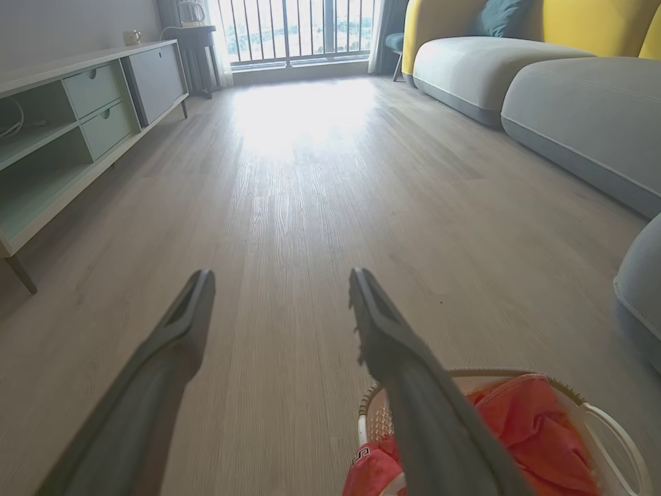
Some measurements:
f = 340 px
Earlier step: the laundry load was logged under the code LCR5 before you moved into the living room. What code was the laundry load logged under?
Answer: The laundry load was logged under the code LCR5.
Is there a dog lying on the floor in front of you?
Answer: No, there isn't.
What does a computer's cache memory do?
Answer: It keeps frequently used data close at hand so the processor can get it faster.
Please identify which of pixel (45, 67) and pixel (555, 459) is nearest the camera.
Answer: Pixel (555, 459)
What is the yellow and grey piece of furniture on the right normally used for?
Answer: Sitting or lounging on.
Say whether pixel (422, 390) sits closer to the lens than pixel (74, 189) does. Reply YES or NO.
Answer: YES
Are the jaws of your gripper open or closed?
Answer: Your gripper's jaws are open, with a wide gap between them.
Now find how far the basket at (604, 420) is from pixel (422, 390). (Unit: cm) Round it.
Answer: 50 centimeters
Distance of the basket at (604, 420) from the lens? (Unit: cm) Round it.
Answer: 43 centimeters
